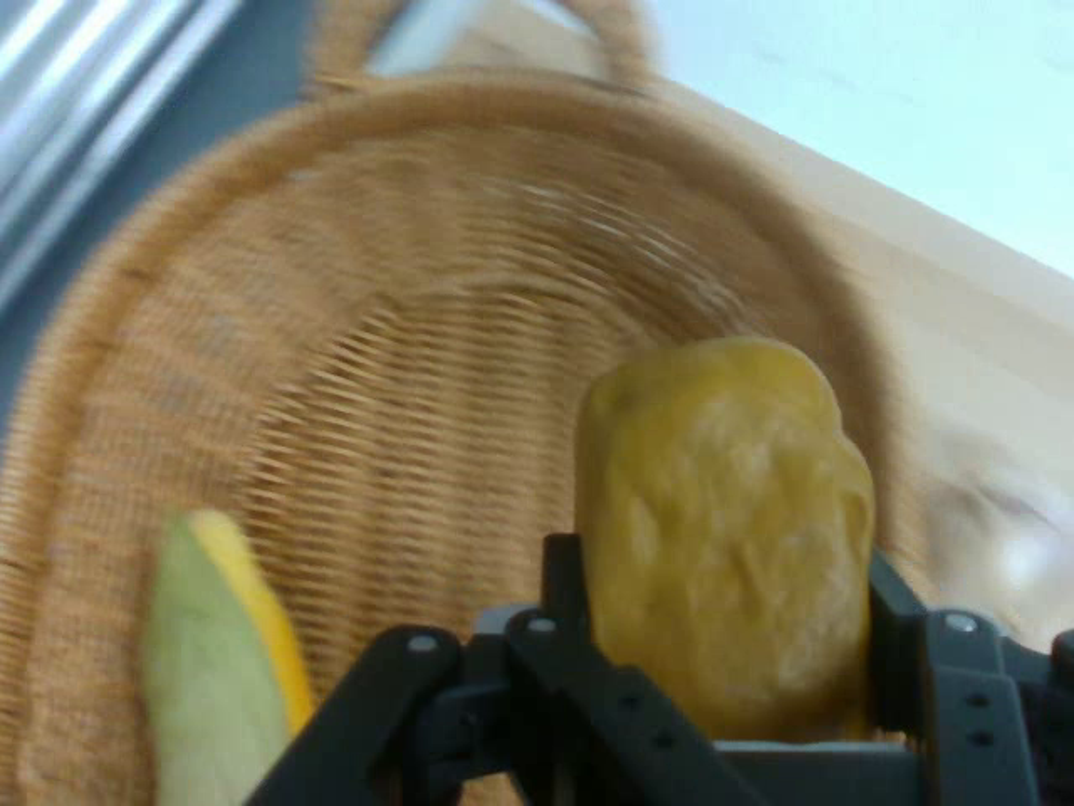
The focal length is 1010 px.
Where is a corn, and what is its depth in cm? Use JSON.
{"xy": [220, 664], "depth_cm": 30.4}
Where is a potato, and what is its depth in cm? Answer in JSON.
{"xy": [727, 529], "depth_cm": 14.8}
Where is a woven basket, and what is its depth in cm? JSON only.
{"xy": [420, 385], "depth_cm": 36.9}
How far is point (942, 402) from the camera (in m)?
0.379
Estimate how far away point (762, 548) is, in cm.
14.6
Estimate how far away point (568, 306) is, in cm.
37.3
